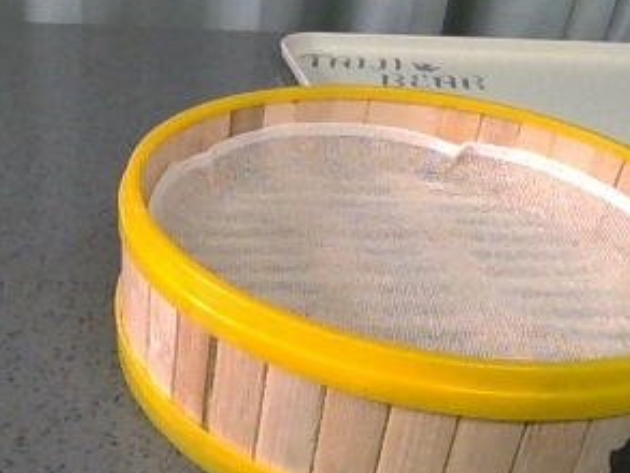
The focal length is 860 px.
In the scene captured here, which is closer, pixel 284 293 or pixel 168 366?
pixel 168 366

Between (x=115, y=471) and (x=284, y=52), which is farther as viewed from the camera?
(x=284, y=52)

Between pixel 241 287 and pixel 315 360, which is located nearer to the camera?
pixel 315 360

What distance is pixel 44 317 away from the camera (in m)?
0.325

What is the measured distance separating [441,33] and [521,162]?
420 millimetres

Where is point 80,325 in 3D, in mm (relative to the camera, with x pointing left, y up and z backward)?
(91, -35, -323)

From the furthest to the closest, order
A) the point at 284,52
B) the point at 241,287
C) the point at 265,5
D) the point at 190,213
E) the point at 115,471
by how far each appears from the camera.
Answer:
the point at 265,5, the point at 284,52, the point at 190,213, the point at 241,287, the point at 115,471

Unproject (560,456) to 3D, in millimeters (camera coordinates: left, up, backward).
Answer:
(-64, -59, -238)

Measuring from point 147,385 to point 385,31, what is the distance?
546 mm

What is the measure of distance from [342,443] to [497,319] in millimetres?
103

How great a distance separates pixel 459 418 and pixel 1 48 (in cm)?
53.8

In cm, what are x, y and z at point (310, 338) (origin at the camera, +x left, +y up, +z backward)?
(0.2, -2.7, -22.6)

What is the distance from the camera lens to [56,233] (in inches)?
15.20

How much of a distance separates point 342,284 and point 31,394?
120mm

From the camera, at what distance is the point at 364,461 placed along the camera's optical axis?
0.237 m

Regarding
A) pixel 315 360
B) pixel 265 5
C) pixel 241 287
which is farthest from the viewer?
pixel 265 5

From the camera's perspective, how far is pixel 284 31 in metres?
0.750

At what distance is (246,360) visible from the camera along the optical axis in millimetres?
237

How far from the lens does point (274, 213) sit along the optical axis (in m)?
0.365

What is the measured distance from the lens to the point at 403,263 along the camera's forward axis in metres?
0.344

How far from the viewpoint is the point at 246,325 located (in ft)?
0.765

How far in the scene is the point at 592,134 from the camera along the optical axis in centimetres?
38.2

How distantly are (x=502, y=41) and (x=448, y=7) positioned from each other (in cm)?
6.4
